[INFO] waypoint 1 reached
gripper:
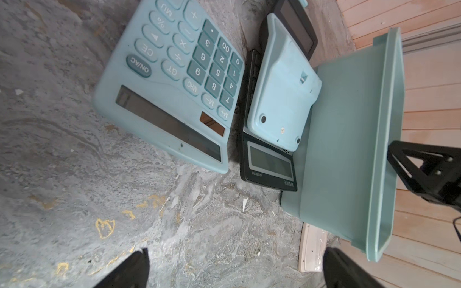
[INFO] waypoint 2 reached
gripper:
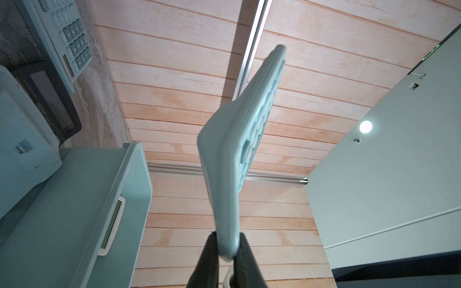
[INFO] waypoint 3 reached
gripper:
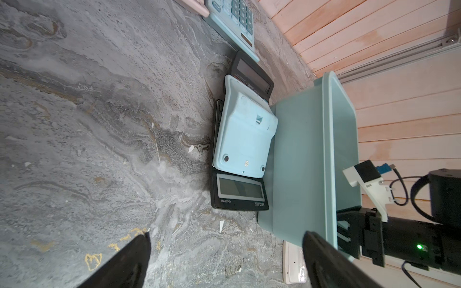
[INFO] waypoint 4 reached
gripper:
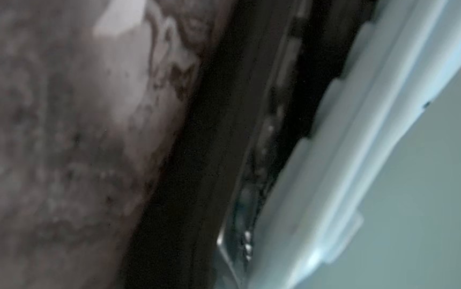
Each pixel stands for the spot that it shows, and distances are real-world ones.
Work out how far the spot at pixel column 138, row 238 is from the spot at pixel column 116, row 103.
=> Just about 3 centimeters.
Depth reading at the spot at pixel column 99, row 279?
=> Its depth is about 7 centimeters.
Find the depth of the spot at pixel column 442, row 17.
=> 8 centimeters.
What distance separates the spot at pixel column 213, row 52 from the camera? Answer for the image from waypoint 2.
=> About 46 centimeters from the camera.
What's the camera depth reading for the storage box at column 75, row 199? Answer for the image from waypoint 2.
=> Approximately 22 centimeters.
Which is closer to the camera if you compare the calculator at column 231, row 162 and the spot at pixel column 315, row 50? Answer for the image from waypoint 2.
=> Going with the calculator at column 231, row 162.
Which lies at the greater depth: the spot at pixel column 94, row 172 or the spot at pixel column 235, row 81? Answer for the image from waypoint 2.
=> The more distant is the spot at pixel column 235, row 81.
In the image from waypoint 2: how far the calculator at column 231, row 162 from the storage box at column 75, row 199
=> Close to 26 centimeters.
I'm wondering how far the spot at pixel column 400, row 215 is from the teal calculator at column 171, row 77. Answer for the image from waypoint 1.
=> Around 76 centimeters, point to point.
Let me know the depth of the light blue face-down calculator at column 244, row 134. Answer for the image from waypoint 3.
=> 25 centimeters, roughly.
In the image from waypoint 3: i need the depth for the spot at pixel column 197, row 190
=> The depth is 24 centimeters.
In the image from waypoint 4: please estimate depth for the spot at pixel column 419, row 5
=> About 7 centimeters from the camera.
